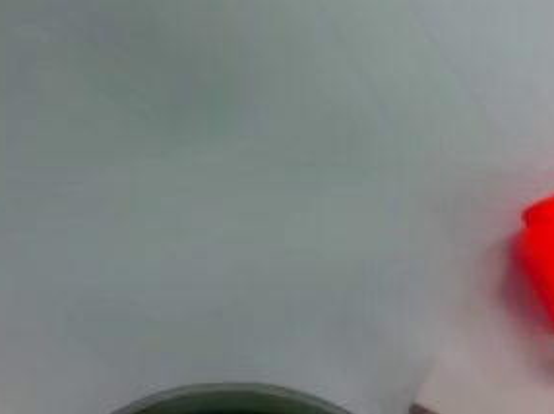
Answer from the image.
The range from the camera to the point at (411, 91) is 24.0 cm.
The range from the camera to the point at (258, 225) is 23.8 cm.
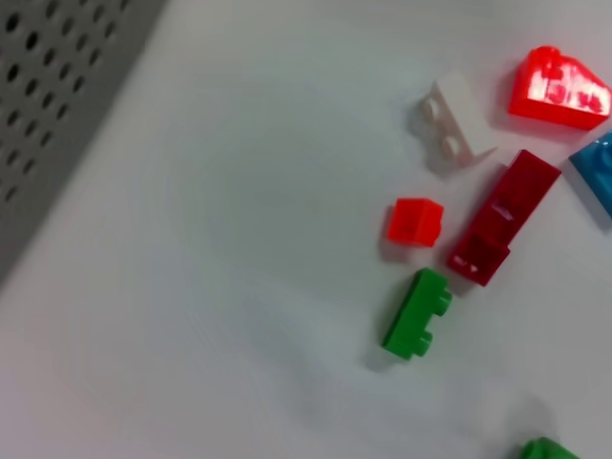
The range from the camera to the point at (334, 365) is 22.0 cm.
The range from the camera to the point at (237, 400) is 21.9 cm.
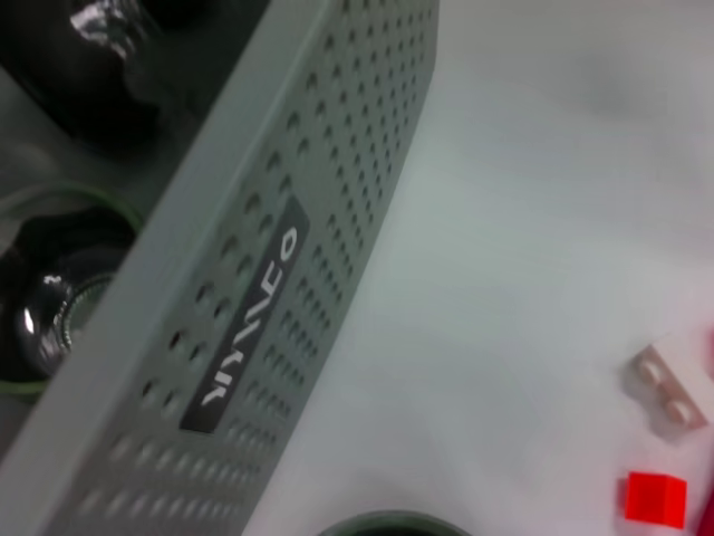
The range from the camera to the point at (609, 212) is 26.5 cm.
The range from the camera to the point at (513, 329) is 25.4 cm.
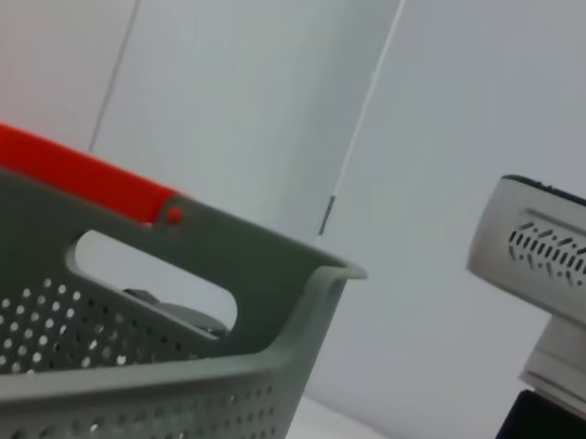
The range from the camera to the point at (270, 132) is 77.4 cm.
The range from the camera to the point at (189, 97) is 65.9 cm.
